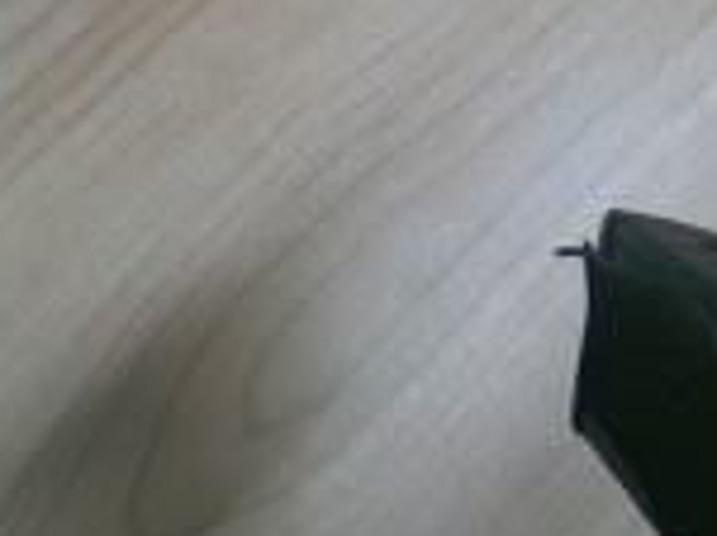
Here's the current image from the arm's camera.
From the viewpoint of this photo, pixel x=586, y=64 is 16.0 centimeters away.
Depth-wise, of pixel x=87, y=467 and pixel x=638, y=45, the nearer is pixel x=87, y=467.
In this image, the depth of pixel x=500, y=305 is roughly 15.4 centimeters.
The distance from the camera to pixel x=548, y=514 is 15.4 centimeters.
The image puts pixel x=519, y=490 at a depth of 15.3 centimeters.
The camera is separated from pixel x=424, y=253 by 15.1 centimeters.
